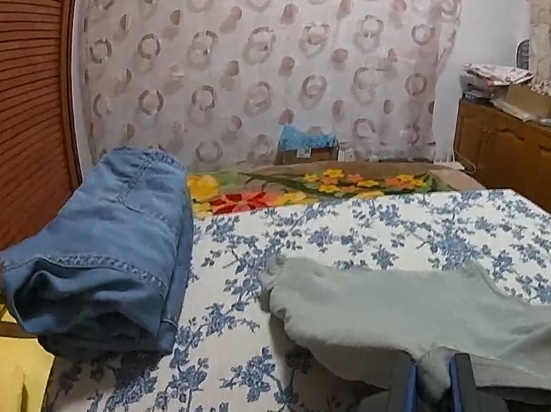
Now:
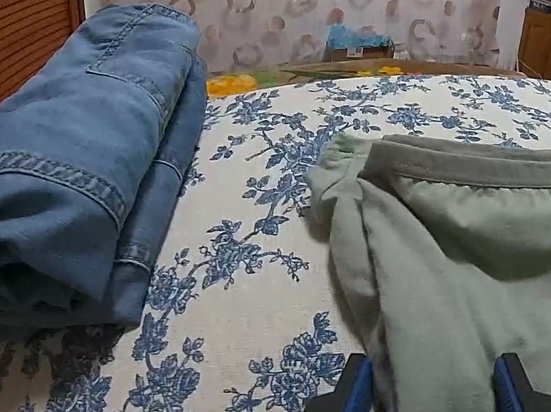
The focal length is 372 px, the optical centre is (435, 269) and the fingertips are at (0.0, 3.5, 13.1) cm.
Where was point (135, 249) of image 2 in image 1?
[169, 315]
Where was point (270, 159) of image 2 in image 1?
[237, 268]
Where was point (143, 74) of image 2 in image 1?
[162, 213]
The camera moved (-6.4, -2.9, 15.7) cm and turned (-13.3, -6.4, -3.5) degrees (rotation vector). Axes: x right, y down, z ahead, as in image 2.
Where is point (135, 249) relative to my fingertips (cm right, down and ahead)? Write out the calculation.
In image 1: (169, 315)
Lens distortion: too large to triangulate
Depth ≈ 12.8 cm
Right of the camera ≈ -13.7 cm
Down from the camera ≈ -0.9 cm
Offset = (right, down, depth) − fingertips = (-13.7, -0.9, 12.8) − (0.0, 3.5, 13.1) = (-13.7, -4.4, -0.3) cm
Between the fingers? no
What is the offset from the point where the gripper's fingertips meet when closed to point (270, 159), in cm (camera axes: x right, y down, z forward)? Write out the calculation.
In image 1: (237, 268)
Lens distortion: too large to triangulate
Depth ≈ 21.3 cm
Right of the camera ≈ -10.5 cm
Down from the camera ≈ -7.0 cm
Offset = (right, down, depth) − fingertips = (-10.5, -7.0, 21.3) − (0.0, 3.5, 13.1) = (-10.5, -10.5, 8.2) cm
Between the fingers? no
